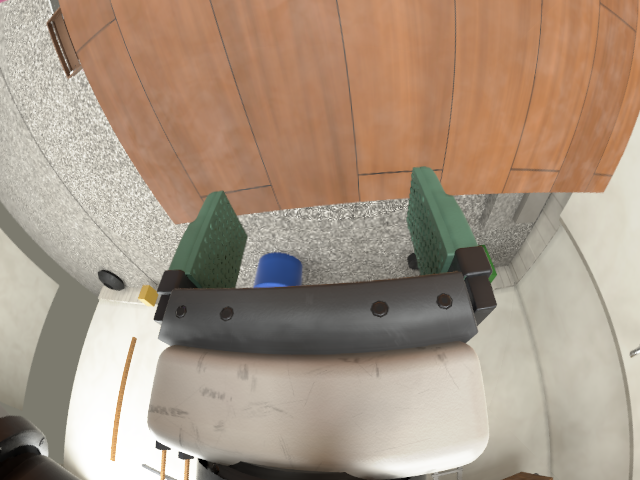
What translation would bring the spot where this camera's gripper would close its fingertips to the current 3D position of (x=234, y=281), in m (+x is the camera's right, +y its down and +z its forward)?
(-0.045, 0.041, -0.003)

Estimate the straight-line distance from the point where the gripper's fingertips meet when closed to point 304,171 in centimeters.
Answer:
20.5

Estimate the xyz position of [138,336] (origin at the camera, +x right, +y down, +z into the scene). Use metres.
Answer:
(-2.075, 1.103, 2.179)

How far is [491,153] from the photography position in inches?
10.84

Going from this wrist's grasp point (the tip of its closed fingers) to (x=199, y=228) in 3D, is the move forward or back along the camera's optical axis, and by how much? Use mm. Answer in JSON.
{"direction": "back", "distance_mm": 26}

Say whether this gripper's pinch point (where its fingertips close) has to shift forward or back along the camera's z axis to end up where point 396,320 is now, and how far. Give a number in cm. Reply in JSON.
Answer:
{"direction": "back", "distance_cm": 7.1}

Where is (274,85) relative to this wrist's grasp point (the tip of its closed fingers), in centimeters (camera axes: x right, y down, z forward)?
(-4.9, -14.8, 10.0)

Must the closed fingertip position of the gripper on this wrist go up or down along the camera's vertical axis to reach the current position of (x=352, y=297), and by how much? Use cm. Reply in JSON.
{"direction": "down", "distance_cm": 3.4}

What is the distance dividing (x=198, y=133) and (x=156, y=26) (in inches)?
5.96

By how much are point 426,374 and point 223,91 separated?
301 mm

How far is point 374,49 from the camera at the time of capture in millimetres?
196

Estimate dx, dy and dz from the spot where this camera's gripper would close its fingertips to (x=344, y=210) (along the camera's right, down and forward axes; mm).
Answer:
(152, -164, 1406)

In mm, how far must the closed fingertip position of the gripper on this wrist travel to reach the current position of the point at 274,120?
187

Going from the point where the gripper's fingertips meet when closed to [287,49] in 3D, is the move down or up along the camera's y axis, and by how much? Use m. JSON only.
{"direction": "up", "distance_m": 0.173}

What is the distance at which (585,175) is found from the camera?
0.867ft

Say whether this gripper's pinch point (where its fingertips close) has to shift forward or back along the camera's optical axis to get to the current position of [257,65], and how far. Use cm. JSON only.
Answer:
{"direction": "forward", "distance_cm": 8.1}

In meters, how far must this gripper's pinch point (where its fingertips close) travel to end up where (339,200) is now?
0.234

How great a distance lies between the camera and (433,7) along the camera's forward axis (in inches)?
5.91

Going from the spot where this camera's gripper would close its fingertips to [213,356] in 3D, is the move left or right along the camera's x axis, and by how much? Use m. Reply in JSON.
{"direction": "left", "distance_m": 0.029}

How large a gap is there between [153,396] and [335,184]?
318mm
